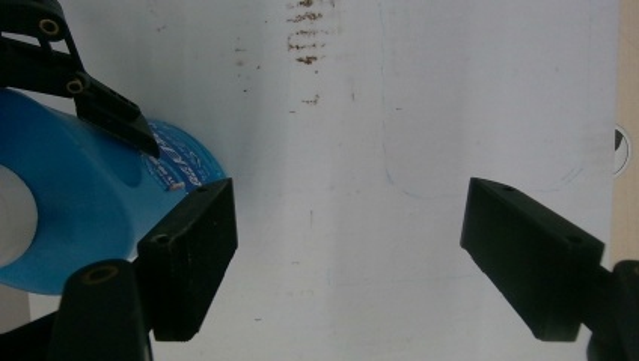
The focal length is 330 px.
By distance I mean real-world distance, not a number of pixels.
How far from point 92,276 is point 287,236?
219mm

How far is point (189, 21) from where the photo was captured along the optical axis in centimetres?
26.1

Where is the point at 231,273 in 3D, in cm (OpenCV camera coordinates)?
(-7.5, 7.9, 27.9)

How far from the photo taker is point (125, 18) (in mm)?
259

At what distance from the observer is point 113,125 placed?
14.3 centimetres

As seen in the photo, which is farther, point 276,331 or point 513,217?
point 276,331

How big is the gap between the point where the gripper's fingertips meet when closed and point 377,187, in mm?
171

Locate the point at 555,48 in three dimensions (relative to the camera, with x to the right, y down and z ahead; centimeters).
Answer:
(20.1, -11.2, 27.6)

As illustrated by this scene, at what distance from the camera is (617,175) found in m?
0.308

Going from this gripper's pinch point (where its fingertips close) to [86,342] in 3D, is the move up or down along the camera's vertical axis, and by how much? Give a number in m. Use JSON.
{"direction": "down", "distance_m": 0.017}

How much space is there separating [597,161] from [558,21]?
0.126 m

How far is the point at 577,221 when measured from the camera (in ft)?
0.947

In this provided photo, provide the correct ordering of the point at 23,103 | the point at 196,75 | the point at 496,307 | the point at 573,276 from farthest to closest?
the point at 496,307, the point at 196,75, the point at 23,103, the point at 573,276

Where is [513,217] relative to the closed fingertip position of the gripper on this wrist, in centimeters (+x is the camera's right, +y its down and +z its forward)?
(3.9, 0.3, -3.2)

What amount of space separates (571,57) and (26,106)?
367 millimetres

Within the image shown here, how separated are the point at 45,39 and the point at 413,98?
23.8 centimetres

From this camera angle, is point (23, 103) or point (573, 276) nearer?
point (573, 276)

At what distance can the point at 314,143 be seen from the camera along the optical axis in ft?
0.896

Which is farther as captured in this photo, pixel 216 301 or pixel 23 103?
pixel 216 301

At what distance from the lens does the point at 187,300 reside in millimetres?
69

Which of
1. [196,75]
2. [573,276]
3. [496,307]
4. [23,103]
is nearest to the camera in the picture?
[573,276]

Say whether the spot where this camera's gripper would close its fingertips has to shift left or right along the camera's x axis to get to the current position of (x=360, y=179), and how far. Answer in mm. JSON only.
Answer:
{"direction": "right", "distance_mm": 27}

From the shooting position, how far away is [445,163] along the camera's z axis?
279 mm

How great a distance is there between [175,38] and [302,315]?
0.833 feet

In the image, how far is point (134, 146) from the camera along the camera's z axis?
15.5 centimetres

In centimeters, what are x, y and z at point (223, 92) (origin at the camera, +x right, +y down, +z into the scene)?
(-7.8, -7.2, 26.7)

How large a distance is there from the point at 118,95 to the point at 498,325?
1.109ft
